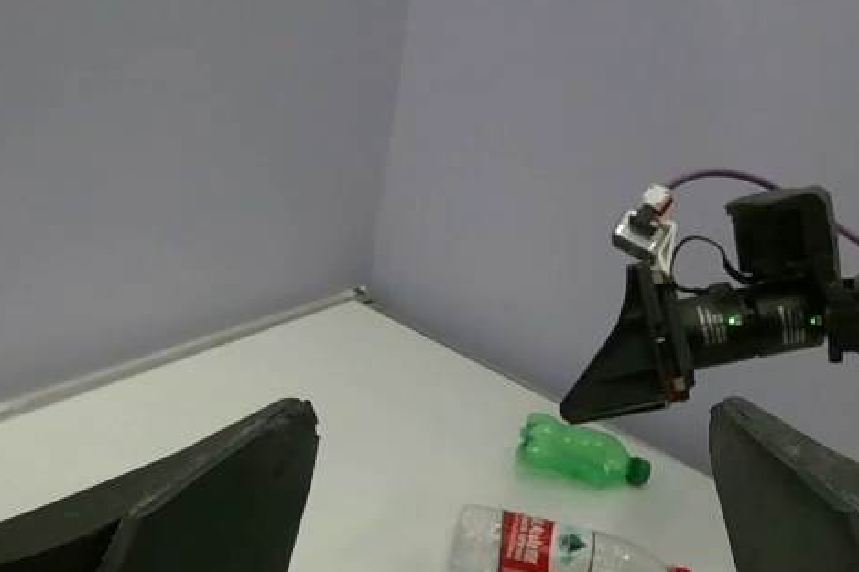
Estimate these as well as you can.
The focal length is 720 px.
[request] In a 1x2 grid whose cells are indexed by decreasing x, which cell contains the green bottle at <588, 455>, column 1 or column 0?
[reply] Column 0
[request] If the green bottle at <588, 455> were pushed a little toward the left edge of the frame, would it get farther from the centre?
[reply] No
